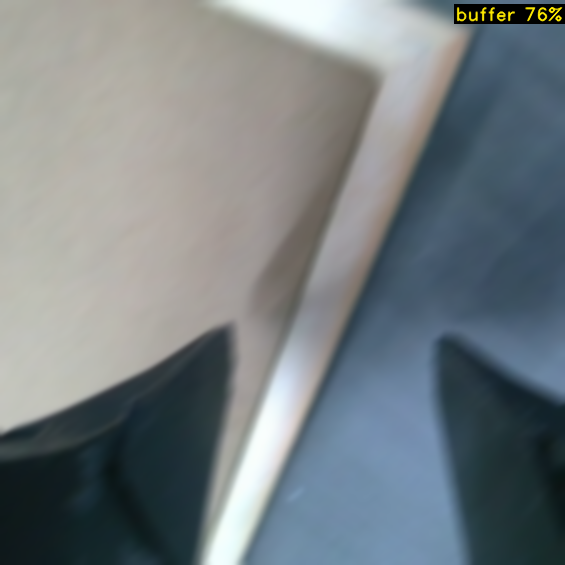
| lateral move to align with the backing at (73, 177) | 3.4 in left |
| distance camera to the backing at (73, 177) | 6.7 in |
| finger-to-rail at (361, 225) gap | 1.4 in |
